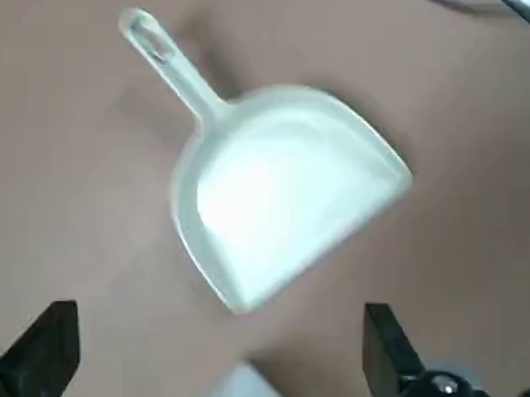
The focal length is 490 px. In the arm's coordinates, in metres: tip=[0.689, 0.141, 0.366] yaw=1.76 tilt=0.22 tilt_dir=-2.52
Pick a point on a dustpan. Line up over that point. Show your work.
Dustpan: at (278, 184)
Spot straight below the gripper: (280, 224)
Offset right in the picture: about -0.002 m
Offset up in the picture: about 0.043 m
Picture right, in the arm's axes = (cos(yaw), sin(yaw)) = (cos(1.76), sin(1.76)) = (-0.188, 0.982)
Picture up, in the arm's axes = (-sin(yaw), cos(yaw)) = (-0.982, -0.188)
Move = offset right * picture right + offset up * picture up = -0.002 * (-0.188, 0.982) + 0.043 * (-0.982, -0.188) = (-0.042, -0.010) m
Goal = tip + move = (0.689, 0.141) + (-0.042, -0.010) = (0.647, 0.131) m
Length of the move = sqrt((-0.042)^2 + (-0.010)^2) = 0.043 m
Lined up to begin with (within 0.02 m)? 0.043 >= 0.02, so no
